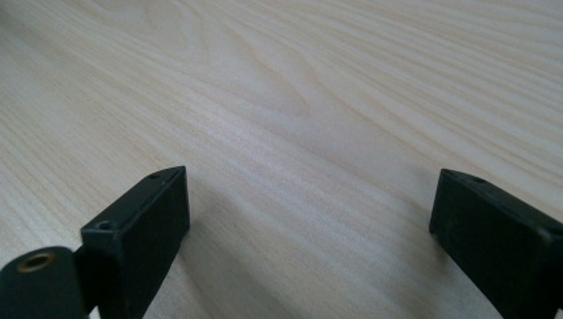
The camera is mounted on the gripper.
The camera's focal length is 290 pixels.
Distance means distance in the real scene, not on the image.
Distance, the spot at pixel (211, 89) to the spot at pixel (364, 282)?
Answer: Around 10 cm.
Compared to the spot at pixel (364, 282), how much farther from the lens is the spot at pixel (211, 89)?
Answer: The spot at pixel (211, 89) is 4 cm farther back.
The spot at pixel (539, 116) — depth?
Answer: Maybe 13 cm.
